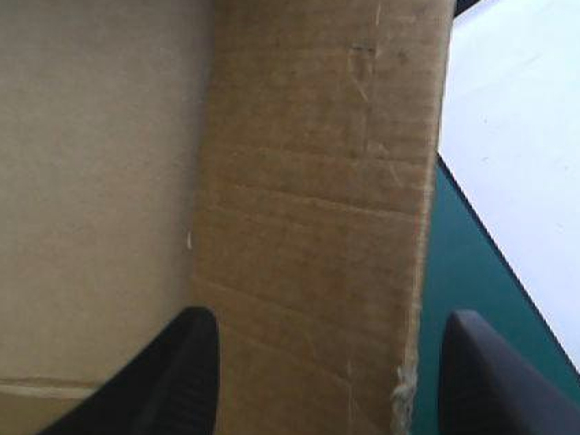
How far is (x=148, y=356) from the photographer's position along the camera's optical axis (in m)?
0.100

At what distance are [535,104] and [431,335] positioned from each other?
0.109m

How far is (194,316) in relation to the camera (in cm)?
11.4

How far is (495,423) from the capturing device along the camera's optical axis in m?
0.091

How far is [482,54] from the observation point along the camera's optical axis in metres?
0.282

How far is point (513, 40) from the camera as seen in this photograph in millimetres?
283

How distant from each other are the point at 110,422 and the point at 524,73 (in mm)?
251

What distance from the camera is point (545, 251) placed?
293 mm

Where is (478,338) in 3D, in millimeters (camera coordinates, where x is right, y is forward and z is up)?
(29, 106, -19)

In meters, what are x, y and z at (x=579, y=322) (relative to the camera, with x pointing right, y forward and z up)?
(0.128, 0.298, -0.046)

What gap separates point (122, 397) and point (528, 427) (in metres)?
0.051

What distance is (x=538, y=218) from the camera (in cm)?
29.1

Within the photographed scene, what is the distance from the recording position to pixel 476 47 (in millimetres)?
281

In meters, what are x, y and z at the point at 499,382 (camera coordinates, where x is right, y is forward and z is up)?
(0.029, 0.093, -0.022)

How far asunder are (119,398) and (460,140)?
8.80 inches

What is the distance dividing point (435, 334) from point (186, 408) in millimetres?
195

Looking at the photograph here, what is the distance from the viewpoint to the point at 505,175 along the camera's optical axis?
28.8 centimetres

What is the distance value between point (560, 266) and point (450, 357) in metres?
0.204
